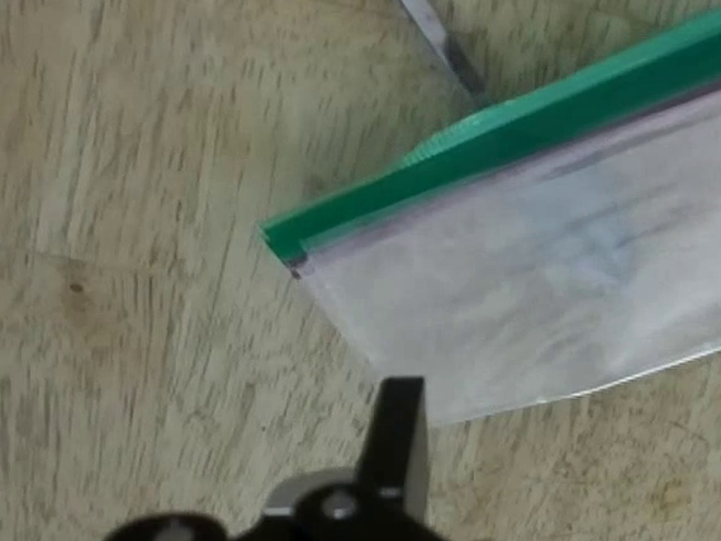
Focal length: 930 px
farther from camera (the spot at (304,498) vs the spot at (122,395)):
the spot at (122,395)
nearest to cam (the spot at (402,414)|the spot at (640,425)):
the spot at (402,414)
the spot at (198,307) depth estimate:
272 mm
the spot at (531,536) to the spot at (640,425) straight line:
60 mm
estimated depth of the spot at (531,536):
312 mm
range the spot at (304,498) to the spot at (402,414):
27 mm
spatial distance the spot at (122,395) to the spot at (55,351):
23 mm
